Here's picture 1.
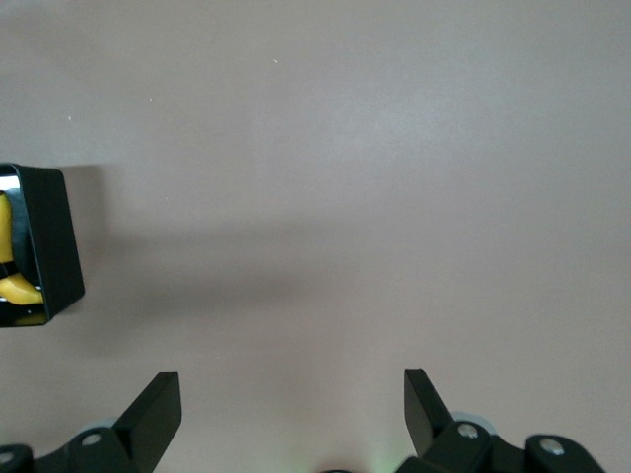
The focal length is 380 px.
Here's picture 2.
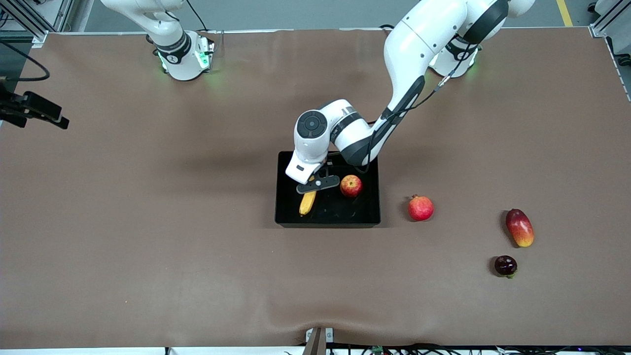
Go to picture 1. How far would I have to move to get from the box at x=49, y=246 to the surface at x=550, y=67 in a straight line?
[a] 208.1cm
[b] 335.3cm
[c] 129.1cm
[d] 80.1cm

[d] 80.1cm

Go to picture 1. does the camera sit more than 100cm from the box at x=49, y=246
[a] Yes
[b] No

[b] No

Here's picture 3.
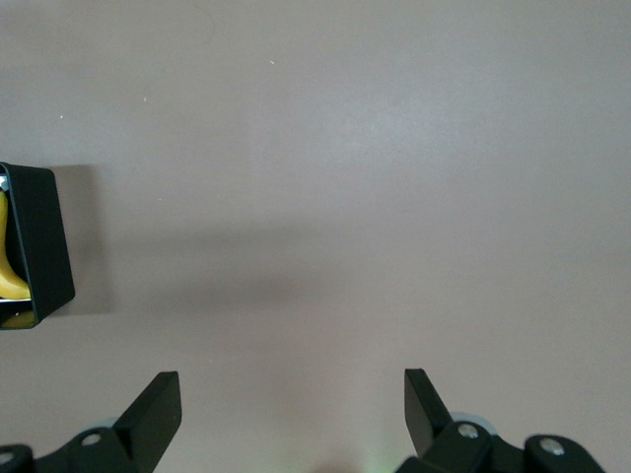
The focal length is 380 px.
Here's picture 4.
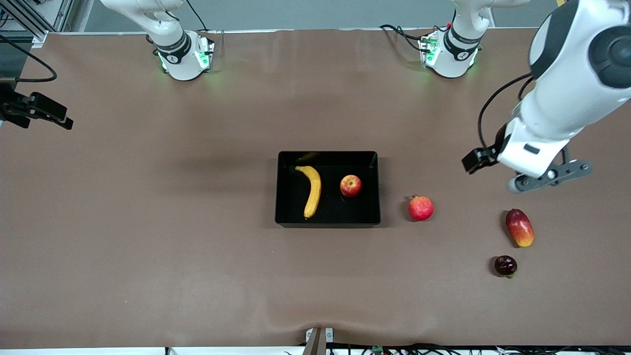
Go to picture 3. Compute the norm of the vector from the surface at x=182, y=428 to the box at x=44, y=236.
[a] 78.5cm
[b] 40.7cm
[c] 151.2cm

[b] 40.7cm

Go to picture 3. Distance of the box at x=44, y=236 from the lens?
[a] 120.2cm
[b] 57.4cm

[b] 57.4cm

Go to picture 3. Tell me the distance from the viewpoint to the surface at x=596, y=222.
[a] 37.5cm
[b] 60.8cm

[b] 60.8cm

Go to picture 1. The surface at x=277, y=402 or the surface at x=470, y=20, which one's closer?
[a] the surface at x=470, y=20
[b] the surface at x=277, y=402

[a] the surface at x=470, y=20

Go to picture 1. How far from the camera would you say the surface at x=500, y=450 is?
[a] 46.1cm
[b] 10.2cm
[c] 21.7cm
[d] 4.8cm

[b] 10.2cm

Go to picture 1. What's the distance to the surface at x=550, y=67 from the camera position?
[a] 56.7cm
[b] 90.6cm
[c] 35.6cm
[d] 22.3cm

[a] 56.7cm

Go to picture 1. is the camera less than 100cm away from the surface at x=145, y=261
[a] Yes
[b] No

[a] Yes

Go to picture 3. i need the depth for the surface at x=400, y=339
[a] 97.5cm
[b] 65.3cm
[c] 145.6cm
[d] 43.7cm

[b] 65.3cm

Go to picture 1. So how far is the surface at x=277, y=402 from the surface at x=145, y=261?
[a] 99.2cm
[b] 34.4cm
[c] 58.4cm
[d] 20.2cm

[b] 34.4cm

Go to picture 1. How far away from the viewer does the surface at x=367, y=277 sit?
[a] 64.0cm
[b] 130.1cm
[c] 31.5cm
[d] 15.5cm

[a] 64.0cm

